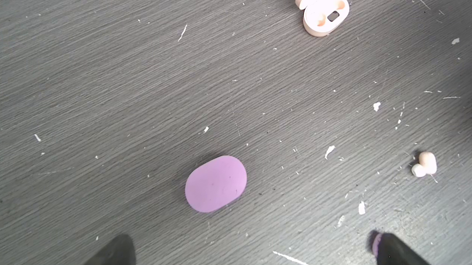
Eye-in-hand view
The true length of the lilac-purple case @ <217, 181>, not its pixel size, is 6 cm.
